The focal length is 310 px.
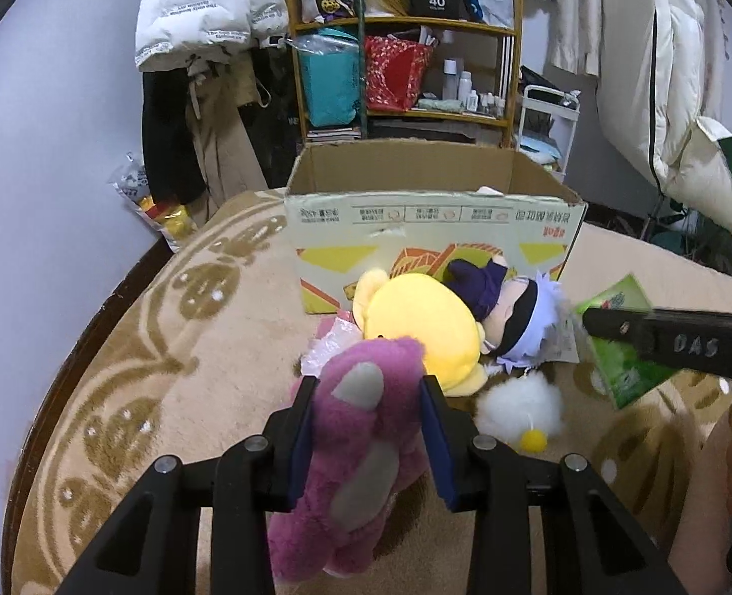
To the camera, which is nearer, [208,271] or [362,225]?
[362,225]

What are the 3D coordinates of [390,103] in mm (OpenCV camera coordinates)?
(74, -607, 837)

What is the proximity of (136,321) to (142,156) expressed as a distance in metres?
0.866

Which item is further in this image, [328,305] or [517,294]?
[328,305]

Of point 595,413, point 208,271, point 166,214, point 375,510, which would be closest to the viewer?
point 375,510

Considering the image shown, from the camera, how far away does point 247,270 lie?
325mm

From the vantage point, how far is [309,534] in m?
0.080

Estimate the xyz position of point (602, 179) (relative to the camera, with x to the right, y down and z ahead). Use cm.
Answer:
(108.9, -55.5, 105.1)

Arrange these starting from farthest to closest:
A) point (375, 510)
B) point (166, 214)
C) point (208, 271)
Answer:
point (166, 214) > point (208, 271) > point (375, 510)

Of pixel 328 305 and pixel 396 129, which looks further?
pixel 396 129

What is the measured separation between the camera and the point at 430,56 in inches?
29.17

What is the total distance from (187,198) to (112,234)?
13.00 inches

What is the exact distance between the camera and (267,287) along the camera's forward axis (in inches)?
11.92

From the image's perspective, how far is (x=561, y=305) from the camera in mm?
223

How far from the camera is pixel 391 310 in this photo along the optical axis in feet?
0.689

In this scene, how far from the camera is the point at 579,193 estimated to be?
114.9 cm

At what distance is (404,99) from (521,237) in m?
0.826

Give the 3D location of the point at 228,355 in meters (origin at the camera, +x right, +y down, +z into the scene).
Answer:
(-0.121, 0.051, 0.251)

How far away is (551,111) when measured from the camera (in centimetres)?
70.0

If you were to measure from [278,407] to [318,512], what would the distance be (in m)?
0.141

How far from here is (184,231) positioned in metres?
0.945

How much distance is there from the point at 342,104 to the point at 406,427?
965mm

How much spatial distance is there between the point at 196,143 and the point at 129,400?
876 mm
